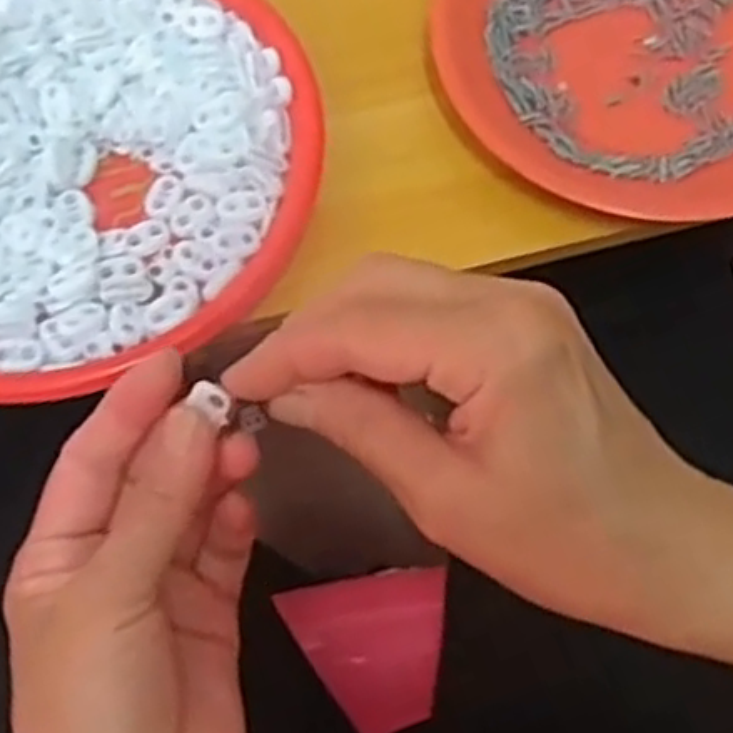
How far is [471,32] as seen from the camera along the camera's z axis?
1.577ft

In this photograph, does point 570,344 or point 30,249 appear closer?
point 570,344

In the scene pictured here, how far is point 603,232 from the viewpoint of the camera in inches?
18.02

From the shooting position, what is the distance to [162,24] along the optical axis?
0.463 metres

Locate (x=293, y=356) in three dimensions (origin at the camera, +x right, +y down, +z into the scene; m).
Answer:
(-0.021, -0.003, 0.294)

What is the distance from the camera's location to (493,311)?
270 millimetres

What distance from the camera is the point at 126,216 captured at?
452 mm

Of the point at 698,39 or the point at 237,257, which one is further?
the point at 698,39

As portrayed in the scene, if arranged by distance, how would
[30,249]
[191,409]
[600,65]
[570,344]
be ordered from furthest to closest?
1. [600,65]
2. [30,249]
3. [191,409]
4. [570,344]

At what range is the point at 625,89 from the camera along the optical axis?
0.489 metres

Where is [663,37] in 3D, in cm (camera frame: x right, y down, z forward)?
(14.5, -16.0, 49.7)

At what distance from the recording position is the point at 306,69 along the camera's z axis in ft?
1.503

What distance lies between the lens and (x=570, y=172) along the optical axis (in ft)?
1.530

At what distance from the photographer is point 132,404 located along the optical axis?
0.314m

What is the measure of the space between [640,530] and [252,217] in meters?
0.234

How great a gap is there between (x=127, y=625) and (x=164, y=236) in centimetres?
20.3

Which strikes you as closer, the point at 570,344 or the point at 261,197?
the point at 570,344

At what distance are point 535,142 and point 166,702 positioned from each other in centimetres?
29.4

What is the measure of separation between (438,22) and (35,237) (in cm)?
20.8

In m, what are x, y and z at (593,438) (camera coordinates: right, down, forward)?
(0.056, 0.017, 0.268)

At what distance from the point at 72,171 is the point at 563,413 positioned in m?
0.275

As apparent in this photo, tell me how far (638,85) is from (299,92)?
0.533ft

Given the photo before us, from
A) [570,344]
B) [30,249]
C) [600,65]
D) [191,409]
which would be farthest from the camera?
[600,65]
